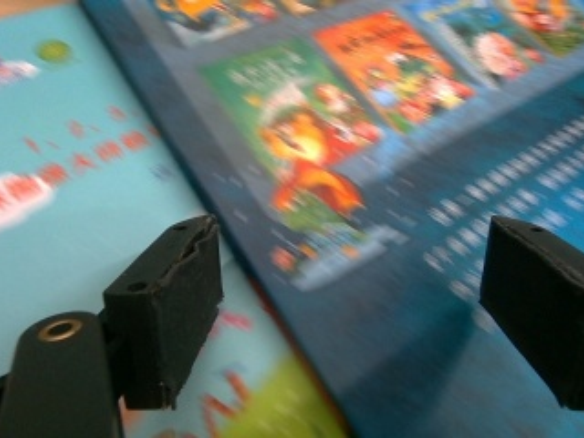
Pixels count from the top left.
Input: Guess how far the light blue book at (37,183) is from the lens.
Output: 11.2 cm
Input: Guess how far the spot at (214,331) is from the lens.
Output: 10.2 cm
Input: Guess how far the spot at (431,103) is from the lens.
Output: 14.6 cm
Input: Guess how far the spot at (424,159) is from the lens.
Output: 13.3 cm
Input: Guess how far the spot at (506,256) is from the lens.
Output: 8.3 cm
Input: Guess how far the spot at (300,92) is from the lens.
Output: 14.1 cm
